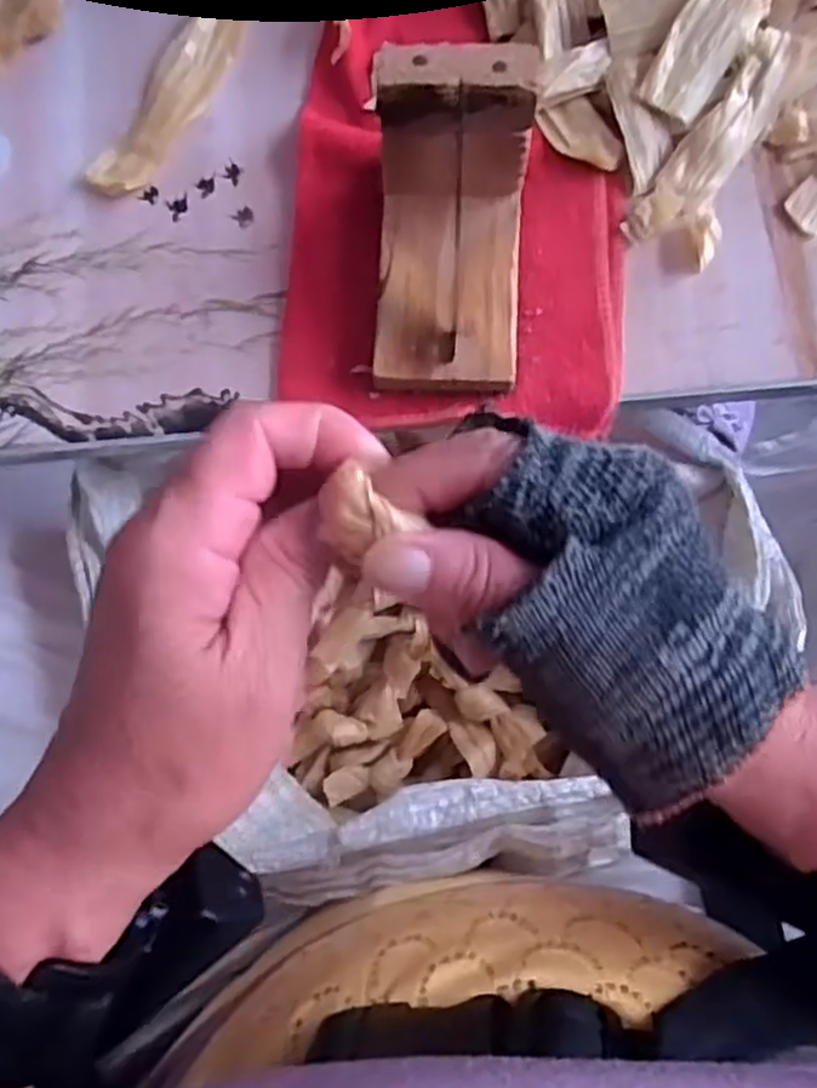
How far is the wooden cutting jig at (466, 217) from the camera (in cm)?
31.8
